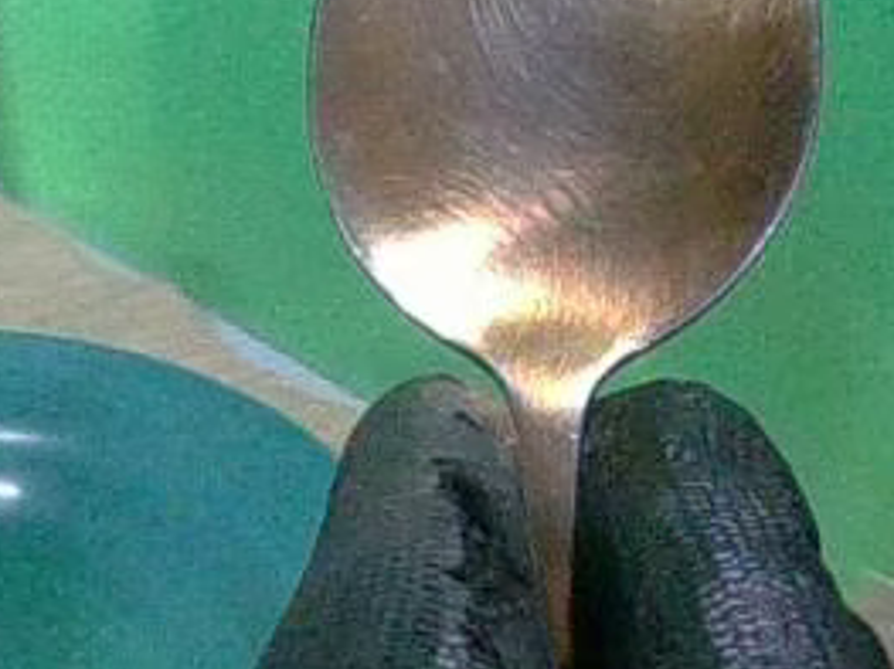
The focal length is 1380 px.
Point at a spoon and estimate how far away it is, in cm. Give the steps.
Pixel: (562, 11)
Edges: (318, 18), (762, 247)
Size in the image = √((762 - 318)² + (247 - 18)²) = 500 px
Actual size ≈ 4.1 cm
Distance = focal length · actual size / size in the image = 1380 · 4.1 / 500 = 11.3 cm
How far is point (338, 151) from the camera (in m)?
0.114
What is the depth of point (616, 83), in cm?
10.8
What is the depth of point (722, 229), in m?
0.107
